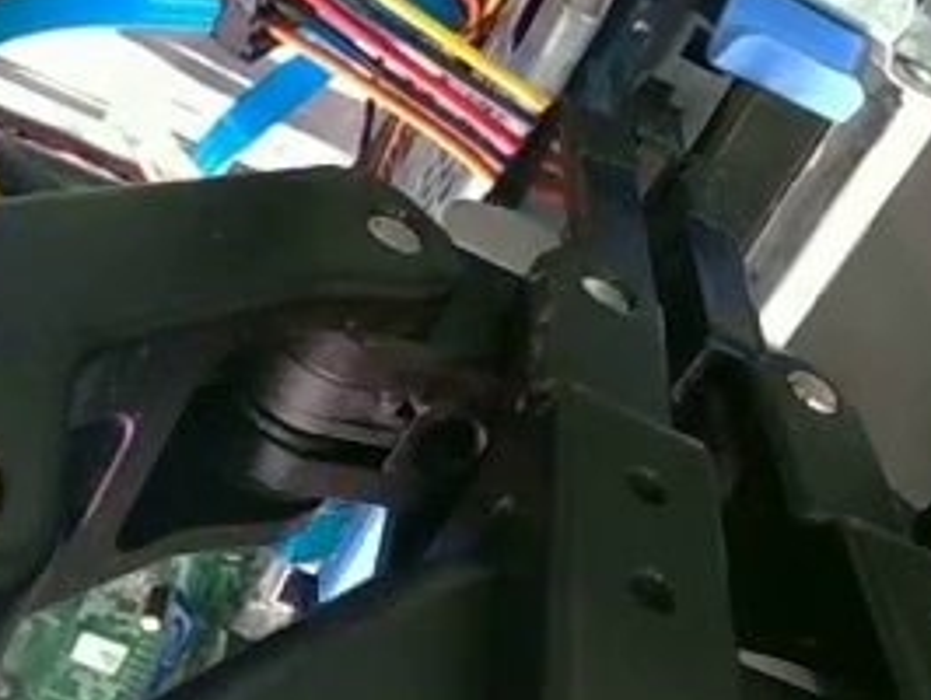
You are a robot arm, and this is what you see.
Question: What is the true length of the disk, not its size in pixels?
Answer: 1.6 cm

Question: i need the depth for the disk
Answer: 14.8 cm

